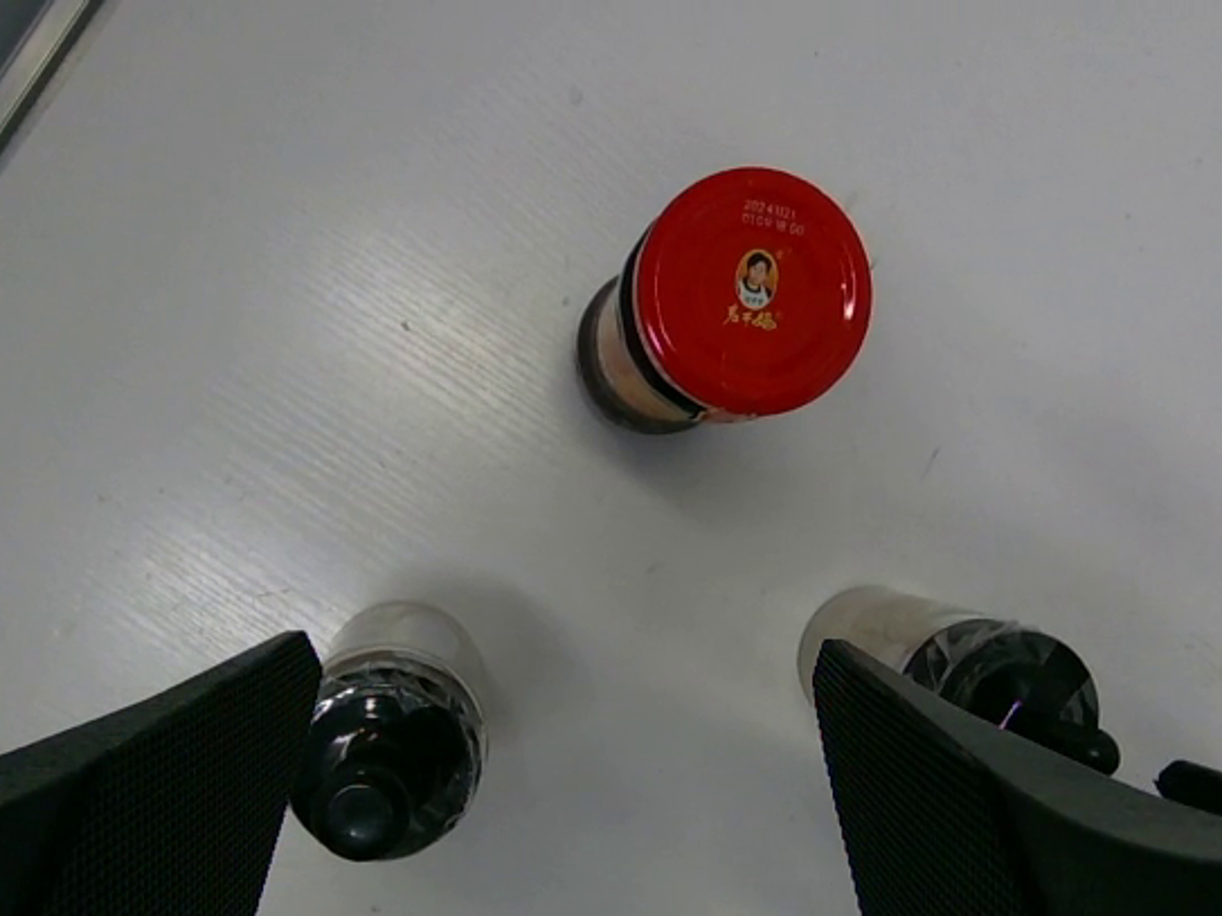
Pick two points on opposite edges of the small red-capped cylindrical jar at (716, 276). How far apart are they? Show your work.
Actual size ≈ 6.3 cm
Endpoints: (699, 180), (742, 419)
Apparent size = √((742 − 699)² + (419 − 180)²) = 243 px
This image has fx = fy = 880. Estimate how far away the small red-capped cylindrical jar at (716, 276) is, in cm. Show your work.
Depth = focal length × actual size / apparent size = 880 × 6.3 / 243 = 22.8 cm
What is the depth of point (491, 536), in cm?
35.9
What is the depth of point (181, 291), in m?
0.334
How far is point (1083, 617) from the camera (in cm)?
40.4
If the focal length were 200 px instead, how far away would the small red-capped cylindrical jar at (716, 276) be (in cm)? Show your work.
Depth = focal length × actual size / apparent size = 200 × 6.3 / 243 = 5.2 cm
